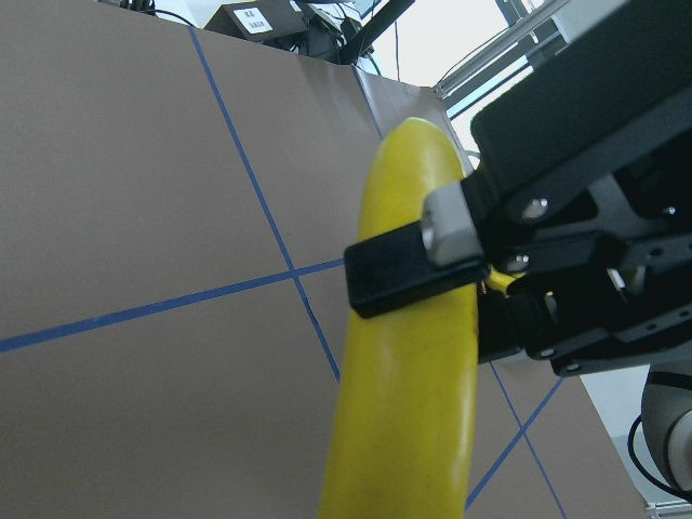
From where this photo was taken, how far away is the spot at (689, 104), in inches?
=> Looks like 4.0in.
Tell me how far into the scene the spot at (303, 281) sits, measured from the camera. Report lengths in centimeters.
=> 67.5cm.
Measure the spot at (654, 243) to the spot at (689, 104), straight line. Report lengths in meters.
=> The distance is about 0.045m.
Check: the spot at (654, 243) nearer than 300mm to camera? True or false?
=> true
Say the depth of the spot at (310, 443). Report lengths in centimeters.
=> 57.4cm from the camera.
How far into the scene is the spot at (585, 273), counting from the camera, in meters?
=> Its depth is about 0.188m.
